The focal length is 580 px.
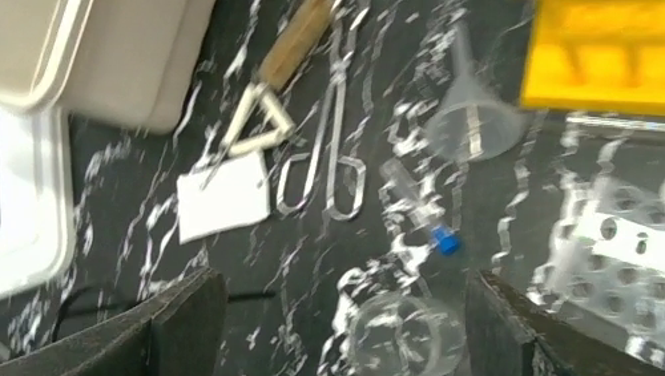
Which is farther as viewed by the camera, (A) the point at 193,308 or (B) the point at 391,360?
(B) the point at 391,360

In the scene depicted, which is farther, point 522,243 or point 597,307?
point 522,243

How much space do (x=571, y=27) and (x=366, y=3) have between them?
171 millimetres

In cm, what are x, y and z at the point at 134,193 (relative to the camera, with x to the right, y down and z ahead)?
(-18.8, 0.6, 56.6)

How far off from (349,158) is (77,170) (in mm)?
320

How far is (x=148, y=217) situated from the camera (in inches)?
21.68

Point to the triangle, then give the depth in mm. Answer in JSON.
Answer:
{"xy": [260, 126], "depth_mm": 505}

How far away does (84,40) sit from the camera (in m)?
0.433

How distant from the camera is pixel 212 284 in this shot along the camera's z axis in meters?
0.141

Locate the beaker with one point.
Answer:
[407,344]

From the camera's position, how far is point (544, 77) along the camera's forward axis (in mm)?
376

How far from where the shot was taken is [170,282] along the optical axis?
520 mm

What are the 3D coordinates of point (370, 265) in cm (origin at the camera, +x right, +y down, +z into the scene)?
(2.9, 5.8, 42.6)

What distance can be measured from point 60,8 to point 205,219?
274 millimetres

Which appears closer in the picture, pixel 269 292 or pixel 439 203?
pixel 439 203

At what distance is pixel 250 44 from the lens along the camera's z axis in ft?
1.741

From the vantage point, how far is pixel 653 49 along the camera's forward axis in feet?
1.134

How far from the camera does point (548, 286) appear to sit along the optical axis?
36.1cm

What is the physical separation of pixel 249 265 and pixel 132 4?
0.737 feet
